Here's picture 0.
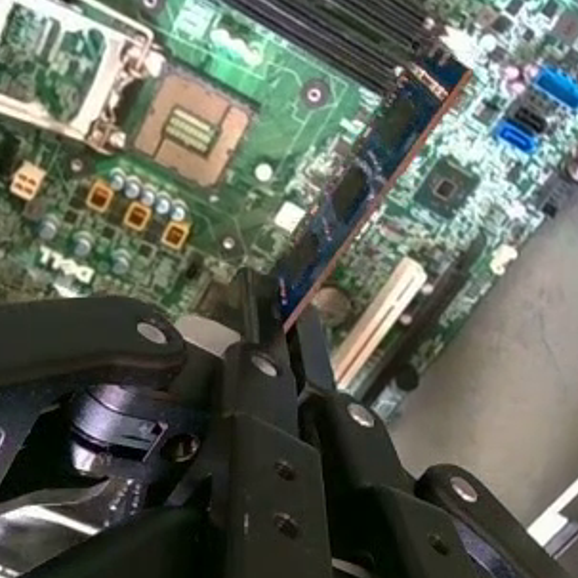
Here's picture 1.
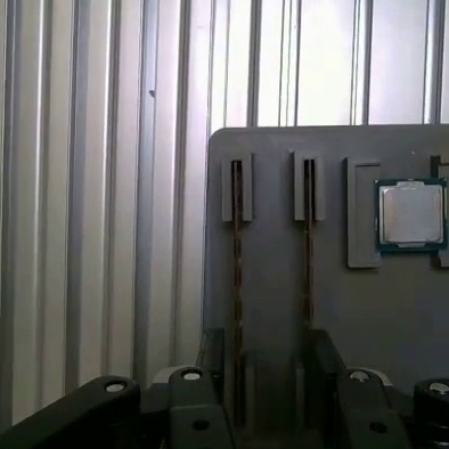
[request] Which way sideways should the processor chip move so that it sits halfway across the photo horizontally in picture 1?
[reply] left
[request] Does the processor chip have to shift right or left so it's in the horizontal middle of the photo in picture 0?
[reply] right
